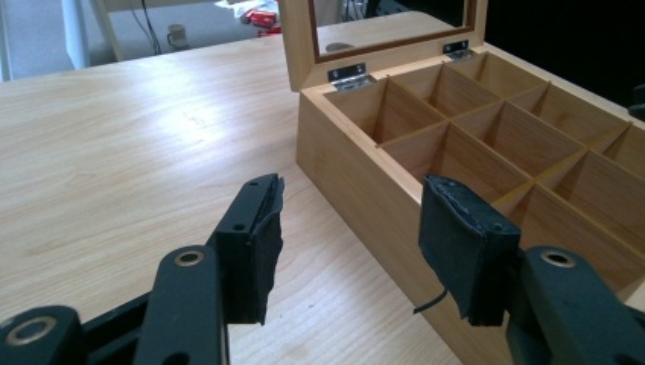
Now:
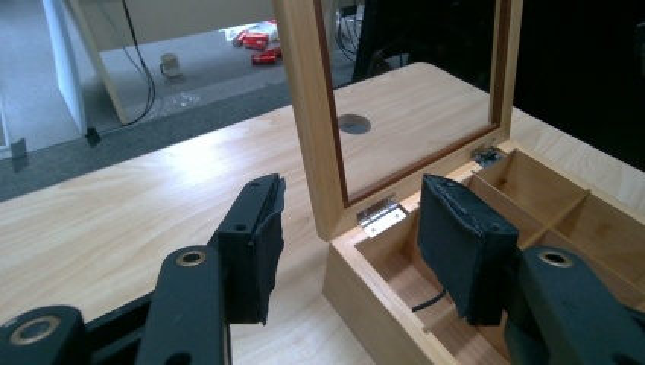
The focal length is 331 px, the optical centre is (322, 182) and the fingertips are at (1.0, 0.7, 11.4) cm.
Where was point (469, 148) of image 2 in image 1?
[441, 41]
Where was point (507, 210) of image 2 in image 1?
[471, 91]
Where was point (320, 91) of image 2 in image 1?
out of view
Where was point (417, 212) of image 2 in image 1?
[386, 85]
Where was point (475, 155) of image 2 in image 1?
[447, 52]
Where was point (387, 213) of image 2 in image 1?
[357, 80]
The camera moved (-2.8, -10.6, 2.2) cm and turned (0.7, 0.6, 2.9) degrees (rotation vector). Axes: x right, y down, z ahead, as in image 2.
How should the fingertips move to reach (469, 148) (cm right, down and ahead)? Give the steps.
In image 1: (441, 41)
Lens distortion: small
Without the rotation = (441, 41) rotated by (-0.7, -0.6, -2.9) degrees = (429, 41)
Parallax in y = 41 - 148 = -107 px
Pixels from centre = 41 - 182 = -141 px
Depth = (focal length × move down - pixels from centre × move ahead) / parallax = (331 × (-10.6) - (-141) × 2.2) / (-107) = (-3508.6 - (-310.2)) / (-107) = -3198.4 / (-107) = 29.9 cm
Right of the camera = (x - centre x) × depth / focal length = (469 - 322) × 29.9 / 331 = 13.3 cm
Down from the camera = (y - centre y) × depth / focal length = (148 - 182) × 29.9 / 331 = -3.1 cm
Offset = (right, down, depth) - fingertips = (13.3, -3.1, 29.9) - (1.0, 0.7, 11.4) = (12.3, -3.8, 18.5) cm
Between the fingers? no
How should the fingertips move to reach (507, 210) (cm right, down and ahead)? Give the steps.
In image 1: (471, 91)
Lens distortion: small
Without the rotation = (471, 91) rotated by (-0.7, -0.6, -2.9) degrees = (462, 88)
Parallax in y = 88 - 210 = -122 px
Pixels from centre = 88 - 182 = -94 px
Depth = (focal length × move down - pixels from centre × move ahead) / parallax = (331 × (-10.6) - (-94) × 2.2) / (-122) = (-3508.6 - (-206.8)) / (-122) = -3301.8 / (-122) = 27.1 cm
Right of the camera = (x - centre x) × depth / focal length = (507 - 322) × 27.1 / 331 = 15.1 cm
Down from the camera = (y - centre y) × depth / focal length = (210 - 182) × 27.1 / 331 = 2.3 cm
Offset = (right, down, depth) - fingertips = (15.1, 2.3, 27.1) - (1.0, 0.7, 11.4) = (14.1, 1.6, 15.7) cm
Between the fingers? no
